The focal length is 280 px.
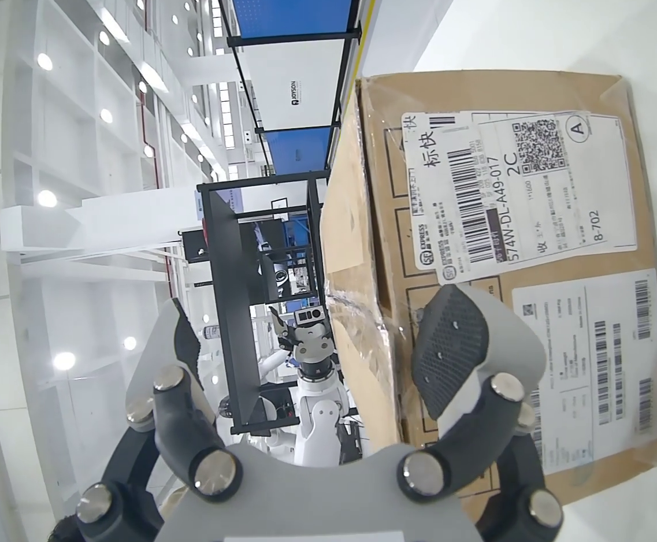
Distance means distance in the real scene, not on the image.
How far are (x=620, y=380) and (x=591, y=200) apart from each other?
9.6 centimetres

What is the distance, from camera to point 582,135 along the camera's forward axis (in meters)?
0.132

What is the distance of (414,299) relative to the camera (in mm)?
129

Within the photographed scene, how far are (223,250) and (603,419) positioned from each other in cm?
92.1

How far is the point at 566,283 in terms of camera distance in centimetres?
13.2

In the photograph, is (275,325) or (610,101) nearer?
(610,101)

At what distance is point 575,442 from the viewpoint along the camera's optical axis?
0.441ft

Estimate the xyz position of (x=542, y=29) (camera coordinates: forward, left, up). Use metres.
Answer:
(0.181, -0.156, 0.176)

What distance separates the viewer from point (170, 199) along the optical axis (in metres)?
3.419

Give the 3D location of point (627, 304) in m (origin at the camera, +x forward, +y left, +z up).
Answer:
(0.133, -0.157, -0.018)

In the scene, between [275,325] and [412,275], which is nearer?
[412,275]

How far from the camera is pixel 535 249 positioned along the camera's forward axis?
5.15 inches

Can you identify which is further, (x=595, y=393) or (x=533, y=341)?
(x=595, y=393)

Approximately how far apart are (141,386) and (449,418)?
0.087m

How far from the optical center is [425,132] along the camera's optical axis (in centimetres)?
12.5

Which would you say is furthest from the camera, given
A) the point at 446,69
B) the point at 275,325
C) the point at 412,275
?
the point at 275,325

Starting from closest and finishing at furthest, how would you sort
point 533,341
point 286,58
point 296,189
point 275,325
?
point 533,341 → point 275,325 → point 286,58 → point 296,189

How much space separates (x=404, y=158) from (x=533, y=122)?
71 mm

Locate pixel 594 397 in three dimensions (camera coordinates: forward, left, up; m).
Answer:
(0.134, -0.138, -0.066)

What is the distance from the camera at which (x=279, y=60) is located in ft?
6.654

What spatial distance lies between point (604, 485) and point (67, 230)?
4.744 metres

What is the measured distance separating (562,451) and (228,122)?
644.9 centimetres

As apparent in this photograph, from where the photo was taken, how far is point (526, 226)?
0.131 metres
